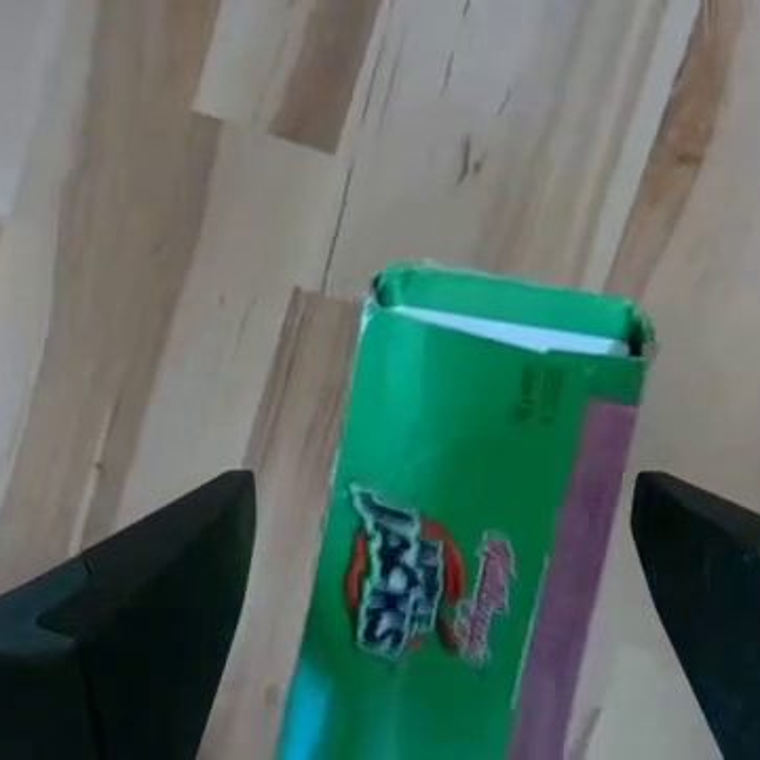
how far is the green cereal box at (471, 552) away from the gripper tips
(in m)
0.026
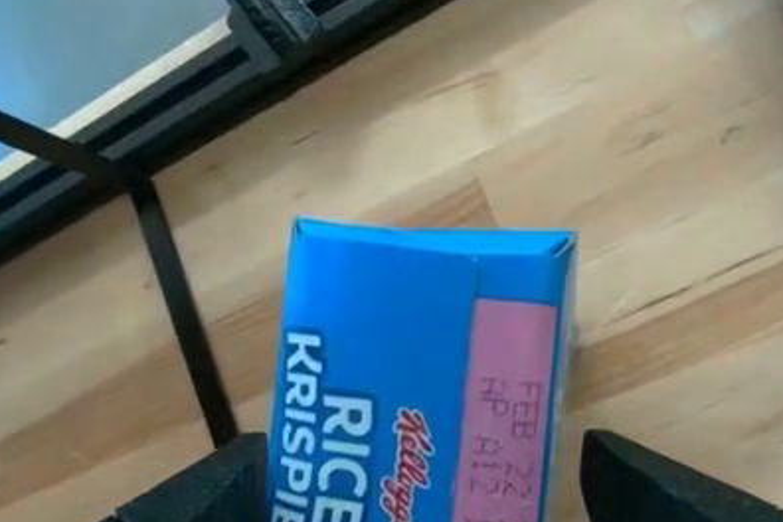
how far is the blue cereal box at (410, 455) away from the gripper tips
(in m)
0.026
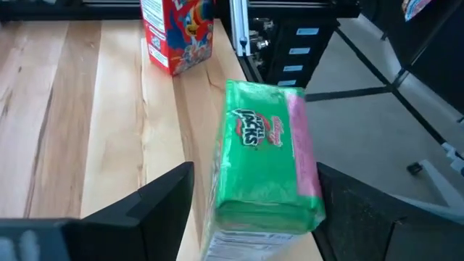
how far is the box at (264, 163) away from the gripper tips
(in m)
0.019
